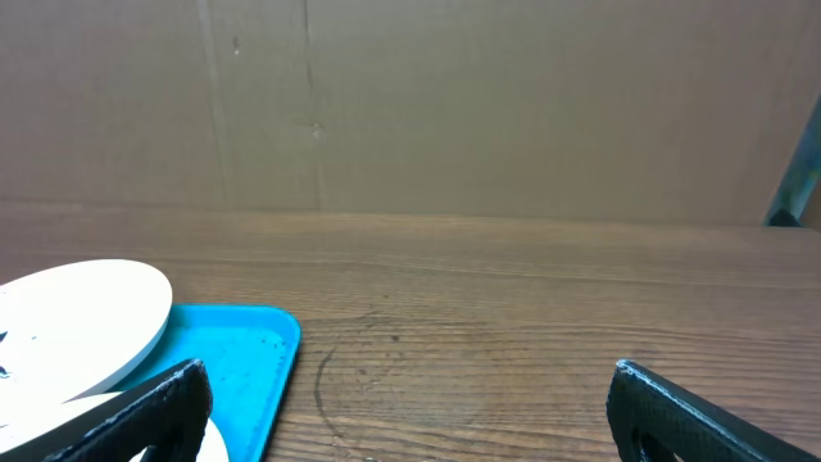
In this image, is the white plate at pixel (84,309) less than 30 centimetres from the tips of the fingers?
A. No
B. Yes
A. No
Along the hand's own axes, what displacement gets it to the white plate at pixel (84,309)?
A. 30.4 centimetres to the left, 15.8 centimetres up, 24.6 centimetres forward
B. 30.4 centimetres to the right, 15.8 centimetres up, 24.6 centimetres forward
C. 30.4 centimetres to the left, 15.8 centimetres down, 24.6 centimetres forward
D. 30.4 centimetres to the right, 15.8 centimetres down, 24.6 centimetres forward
C. 30.4 centimetres to the left, 15.8 centimetres down, 24.6 centimetres forward
